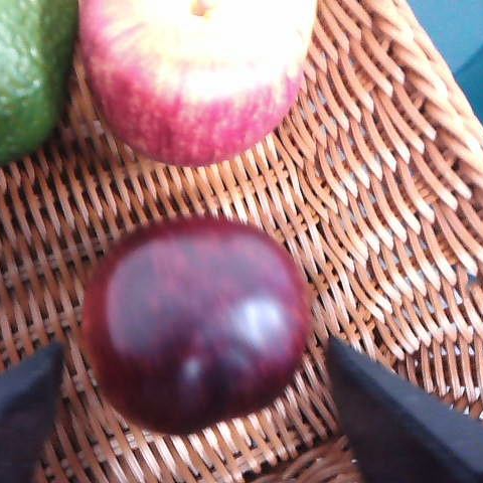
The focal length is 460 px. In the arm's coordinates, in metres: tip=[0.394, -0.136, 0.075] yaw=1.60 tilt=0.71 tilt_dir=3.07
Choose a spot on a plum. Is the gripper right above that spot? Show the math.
Plum: at (194, 322)
Where the gripper would land: (200, 351)
Error right in the image ≈ -0.004 m
Error up in the image ≈ 0.004 m
Image right, in the arm's axes = (cos(yaw), sin(yaw)) = (cos(1.60), sin(1.60)) = (-0.029, 1.000)
Image up, in the arm's axes = (-sin(yaw), cos(yaw)) = (-1.000, -0.029)
Move = error right × image right + error up × image up = -0.004 × (-0.029, 1.000) + 0.004 × (-1.000, -0.029) = (-0.004, -0.004) m
Goal = tip + move = (0.394, -0.136) + (-0.004, -0.004) = (0.390, -0.140) m
Length of the move = √((-0.004)² + (-0.004)²) = 0.006 m
Lined up (within 0.02 m)? 0.006 < 0.02, so yes
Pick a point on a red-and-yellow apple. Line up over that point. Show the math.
Red-and-yellow apple: at (189, 82)
Where the gripper would land: (200, 351)
Error right in the image ≈ -0.005 m
Error up in the image ≈ 0.065 m
Image right, in the arm's axes = (cos(yaw), sin(yaw)) = (cos(1.60), sin(1.60)) = (-0.029, 1.000)
Image up, in the arm's axes = (-sin(yaw), cos(yaw)) = (-1.000, -0.029)
Move = error right × image right + error up × image up = -0.005 × (-0.029, 1.000) + 0.065 × (-1.000, -0.029) = (-0.065, -0.007) m
Goal = tip + move = (0.394, -0.136) + (-0.065, -0.007) = (0.329, -0.143) m
Length of the move = √((-0.065)² + (-0.007)²) = 0.065 m
Lined up before moving (within 0.02 m)? 0.065 ≥ 0.02, so no
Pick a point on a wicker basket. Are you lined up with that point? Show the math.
Wicker basket: at (390, 201)
Where the gripper would land: (200, 351)
Error right in the image ≈ 0.066 m
Error up in the image ≈ 0.051 m
Image right, in the arm's axes = (cos(yaw), sin(yaw)) = (cos(1.60), sin(1.60)) = (-0.029, 1.000)
Image up, in the arm's axes = (-sin(yaw), cos(yaw)) = (-1.000, -0.029)
Move = error right × image right + error up × image up = 0.066 × (-0.029, 1.000) + 0.051 × (-1.000, -0.029) = (-0.053, 0.065) m
Goal = tip + move = (0.394, -0.136) + (-0.053, 0.065) = (0.341, -0.071) m
Length of the move = √((-0.053)² + 0.065²) = 0.084 m
Lined up (within 0.02 m)? 0.084 ≥ 0.02, so no
